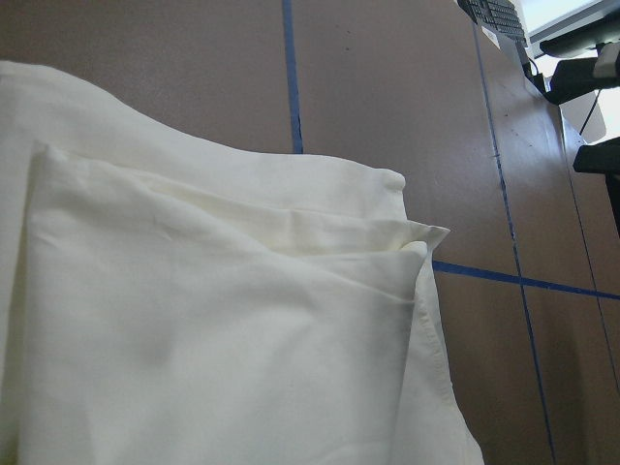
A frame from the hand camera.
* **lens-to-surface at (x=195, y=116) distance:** 25.8 cm
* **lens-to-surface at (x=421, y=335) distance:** 37.0 cm
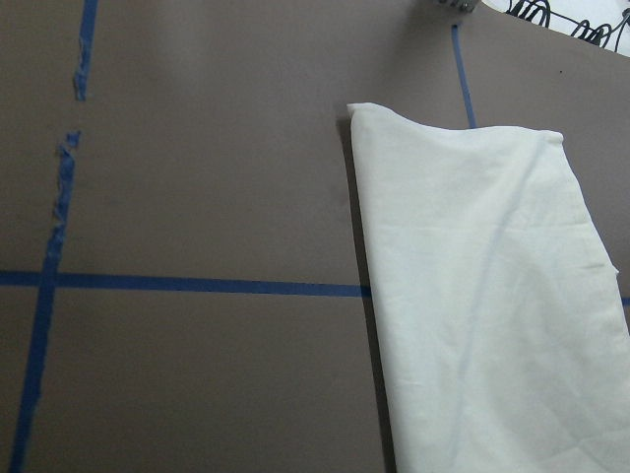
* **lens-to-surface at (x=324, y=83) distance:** 45.3 cm
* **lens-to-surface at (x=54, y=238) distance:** 30.9 cm
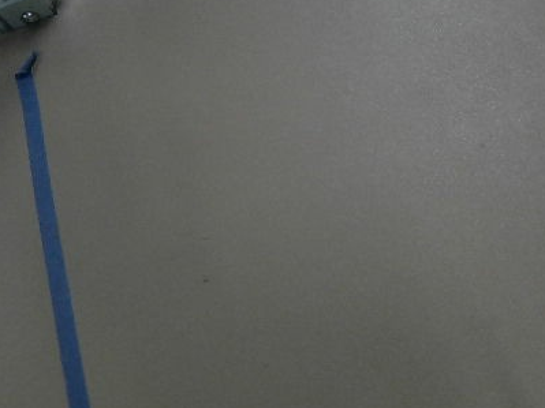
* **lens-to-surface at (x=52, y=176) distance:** 35.7 cm
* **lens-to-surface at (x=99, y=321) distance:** 32.5 cm
